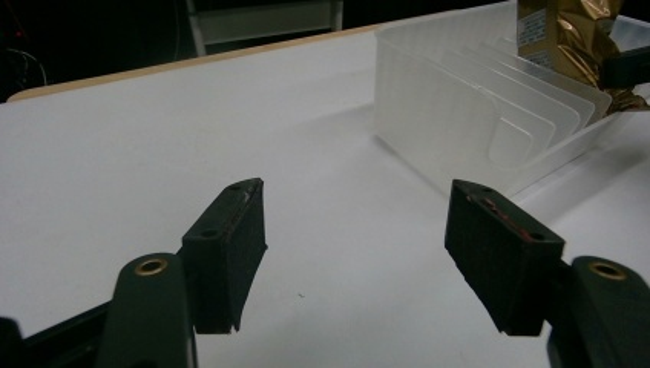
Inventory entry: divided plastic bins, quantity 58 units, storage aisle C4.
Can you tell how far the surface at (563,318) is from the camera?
6.4 cm
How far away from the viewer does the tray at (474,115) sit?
20.3 cm
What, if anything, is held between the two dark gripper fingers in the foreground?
The gripper fingers are open and are not holding anything.
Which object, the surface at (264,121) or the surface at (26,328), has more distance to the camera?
The surface at (264,121)
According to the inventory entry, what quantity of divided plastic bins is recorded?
The inventory entry records a quantity of 58 units.
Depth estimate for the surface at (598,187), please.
27.1 cm
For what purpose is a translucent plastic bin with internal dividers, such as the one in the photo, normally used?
Storing and sorting items
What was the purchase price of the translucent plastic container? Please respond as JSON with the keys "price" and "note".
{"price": null, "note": "The purchase price cannot be determined from the photo."}
